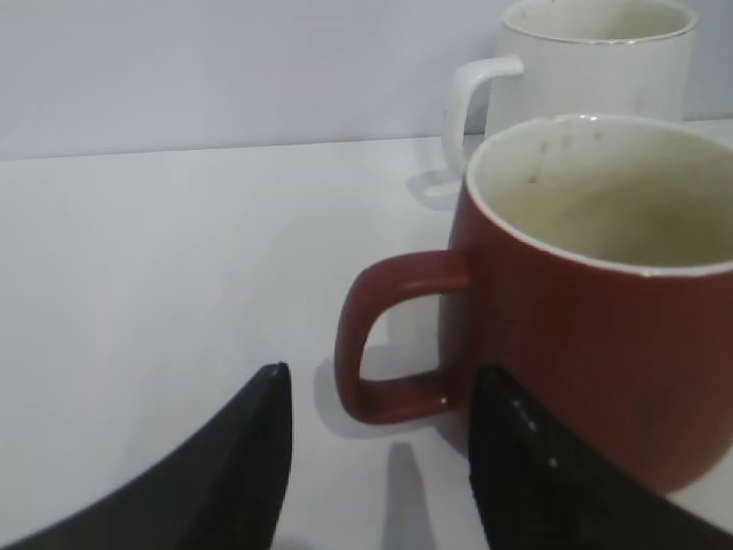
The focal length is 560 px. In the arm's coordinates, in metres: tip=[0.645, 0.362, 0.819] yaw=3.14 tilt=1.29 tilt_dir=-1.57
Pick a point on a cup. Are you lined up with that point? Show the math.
Cup: pixel (570, 56)
Spot straight below the gripper: (379, 541)
Gap right in the image ≈ 0.077 m
Gap up in the image ≈ 0.153 m
Image right, in the arm's axes = (cos(yaw), sin(yaw)) = (cos(3.14), sin(3.14)) = (-1.000, 0.002)
Image up, in the arm's axes = (-sin(yaw), cos(yaw)) = (-0.002, -1.000)
Move = gap right × image right + gap up × image up = 0.077 × (-1.000, 0.002) + 0.153 × (-0.002, -1.000) = (-0.077, -0.153) m
Target = tip + move = (0.645, 0.362) + (-0.077, -0.153) = (0.568, 0.209) m
Length of the move = √((-0.077)² + (-0.153)²) = 0.171 m
Lined up (within 0.02 m)? 0.171 ≥ 0.02, so no
